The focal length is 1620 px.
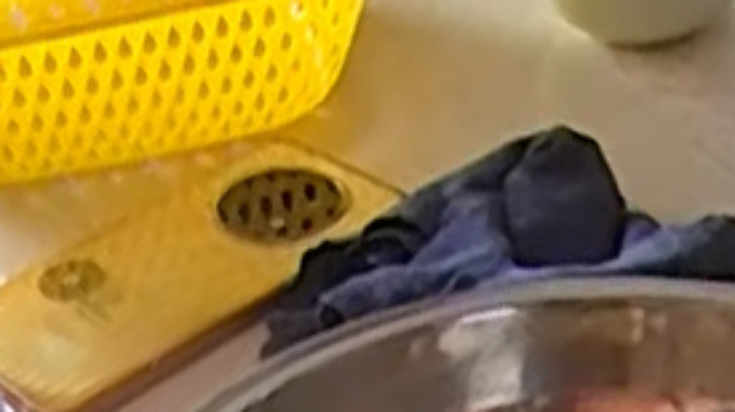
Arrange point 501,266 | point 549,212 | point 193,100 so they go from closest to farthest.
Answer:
point 501,266
point 549,212
point 193,100

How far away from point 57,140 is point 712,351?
29.1 centimetres

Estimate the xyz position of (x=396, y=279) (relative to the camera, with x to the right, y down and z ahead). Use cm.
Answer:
(0.9, 2.3, 51.2)

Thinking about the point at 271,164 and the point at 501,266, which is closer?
the point at 501,266

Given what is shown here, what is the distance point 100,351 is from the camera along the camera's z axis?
521 millimetres

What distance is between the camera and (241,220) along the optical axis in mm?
626

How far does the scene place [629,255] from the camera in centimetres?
50.9

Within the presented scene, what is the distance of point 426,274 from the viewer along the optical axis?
0.506 m

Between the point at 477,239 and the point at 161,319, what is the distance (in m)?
0.112

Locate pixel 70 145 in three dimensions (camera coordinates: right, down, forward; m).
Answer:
(-0.112, -0.023, 0.606)

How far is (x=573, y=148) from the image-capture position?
1.914ft

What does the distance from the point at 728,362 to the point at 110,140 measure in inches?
11.36

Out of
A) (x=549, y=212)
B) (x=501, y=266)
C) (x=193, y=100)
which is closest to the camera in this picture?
(x=501, y=266)

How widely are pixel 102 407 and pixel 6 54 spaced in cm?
13.9

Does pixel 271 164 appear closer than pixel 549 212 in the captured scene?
No

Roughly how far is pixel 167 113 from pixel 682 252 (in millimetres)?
208

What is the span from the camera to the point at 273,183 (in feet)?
2.064

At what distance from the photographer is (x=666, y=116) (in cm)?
65.6

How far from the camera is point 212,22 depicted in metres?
0.589

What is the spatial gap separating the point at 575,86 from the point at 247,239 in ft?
0.639

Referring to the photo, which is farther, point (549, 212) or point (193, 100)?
point (193, 100)

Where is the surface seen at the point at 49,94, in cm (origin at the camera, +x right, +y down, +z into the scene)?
(-11.6, -4.1, 58.4)

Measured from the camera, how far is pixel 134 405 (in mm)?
518
